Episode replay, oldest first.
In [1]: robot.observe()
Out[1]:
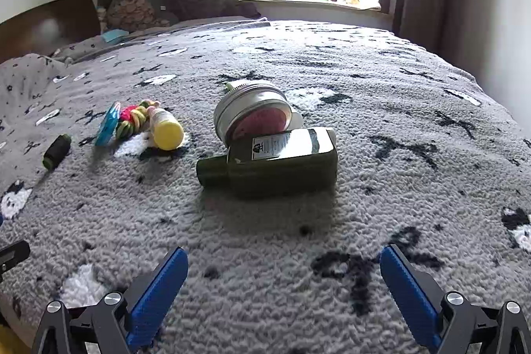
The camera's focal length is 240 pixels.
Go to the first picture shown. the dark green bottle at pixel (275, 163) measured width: 1.9 inches
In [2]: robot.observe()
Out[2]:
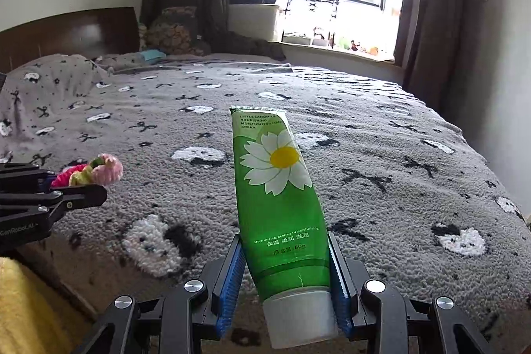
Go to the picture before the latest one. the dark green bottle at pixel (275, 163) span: 4.2 inches
